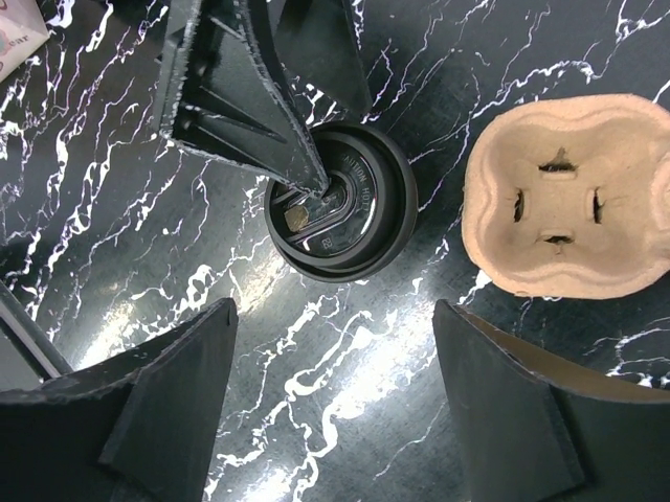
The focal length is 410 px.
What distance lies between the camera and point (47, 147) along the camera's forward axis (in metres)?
0.431

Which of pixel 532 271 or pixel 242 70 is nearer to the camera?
pixel 242 70

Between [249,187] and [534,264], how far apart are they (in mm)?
234

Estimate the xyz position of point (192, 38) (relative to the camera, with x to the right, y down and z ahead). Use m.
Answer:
(-0.055, -0.082, 0.153)

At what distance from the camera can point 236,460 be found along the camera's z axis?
0.373 m

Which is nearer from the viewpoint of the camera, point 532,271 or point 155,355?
point 155,355

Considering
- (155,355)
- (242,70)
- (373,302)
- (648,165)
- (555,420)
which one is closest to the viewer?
(555,420)

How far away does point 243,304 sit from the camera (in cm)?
36.2

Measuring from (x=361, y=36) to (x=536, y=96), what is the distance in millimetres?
138

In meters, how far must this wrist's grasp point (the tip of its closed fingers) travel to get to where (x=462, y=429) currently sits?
0.058

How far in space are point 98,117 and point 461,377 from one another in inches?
17.12

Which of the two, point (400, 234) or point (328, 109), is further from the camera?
point (328, 109)

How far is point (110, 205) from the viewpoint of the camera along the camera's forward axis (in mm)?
407

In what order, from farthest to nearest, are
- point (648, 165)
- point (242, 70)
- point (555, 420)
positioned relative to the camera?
point (648, 165), point (242, 70), point (555, 420)

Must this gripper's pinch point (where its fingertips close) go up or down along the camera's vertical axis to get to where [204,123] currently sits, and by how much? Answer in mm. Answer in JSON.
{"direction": "up", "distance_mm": 83}

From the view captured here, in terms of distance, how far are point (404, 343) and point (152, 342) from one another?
240 mm

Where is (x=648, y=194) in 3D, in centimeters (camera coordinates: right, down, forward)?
(15.7, -3.1, 20.6)

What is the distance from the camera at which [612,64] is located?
10.33 inches

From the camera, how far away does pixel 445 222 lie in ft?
0.991

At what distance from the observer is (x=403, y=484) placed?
1.057ft

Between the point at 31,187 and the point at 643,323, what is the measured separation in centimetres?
57.5

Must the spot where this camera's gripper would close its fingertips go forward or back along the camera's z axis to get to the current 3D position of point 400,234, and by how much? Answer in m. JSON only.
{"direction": "forward", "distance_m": 0.062}

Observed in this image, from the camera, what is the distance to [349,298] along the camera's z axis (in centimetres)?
32.9

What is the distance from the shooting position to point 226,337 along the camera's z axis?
5.38 inches

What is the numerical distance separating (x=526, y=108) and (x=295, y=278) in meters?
0.210

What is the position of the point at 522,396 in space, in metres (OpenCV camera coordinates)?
(0.035, 0.027, 0.078)

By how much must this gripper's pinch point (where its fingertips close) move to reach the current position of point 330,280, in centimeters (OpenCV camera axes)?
(-0.3, -0.5, 8.1)
